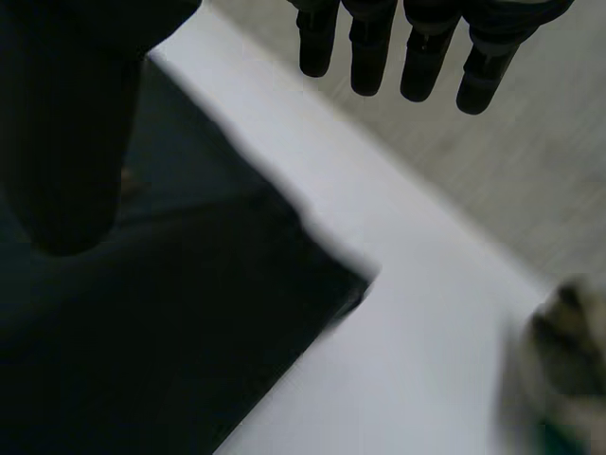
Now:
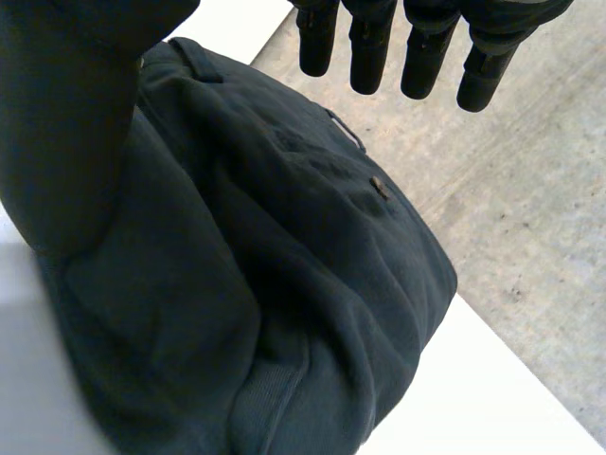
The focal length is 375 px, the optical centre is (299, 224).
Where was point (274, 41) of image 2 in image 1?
out of view
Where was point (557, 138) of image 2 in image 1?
out of view
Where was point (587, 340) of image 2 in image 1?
[519, 179]
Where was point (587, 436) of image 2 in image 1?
[516, 270]
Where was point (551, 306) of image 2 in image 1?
[484, 151]
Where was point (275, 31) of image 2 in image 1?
out of view
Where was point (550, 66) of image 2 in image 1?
out of view
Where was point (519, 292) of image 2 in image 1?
[451, 142]
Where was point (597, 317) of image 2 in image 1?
[529, 153]
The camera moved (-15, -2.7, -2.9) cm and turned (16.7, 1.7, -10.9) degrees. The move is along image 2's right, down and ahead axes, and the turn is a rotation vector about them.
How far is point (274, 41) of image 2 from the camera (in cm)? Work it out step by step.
Same point in image 1: out of view, so can't triangulate
Depth ≈ 92.7 cm
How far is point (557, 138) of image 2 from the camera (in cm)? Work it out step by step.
Same point in image 1: out of view, so can't triangulate
Depth ≈ 63.0 cm
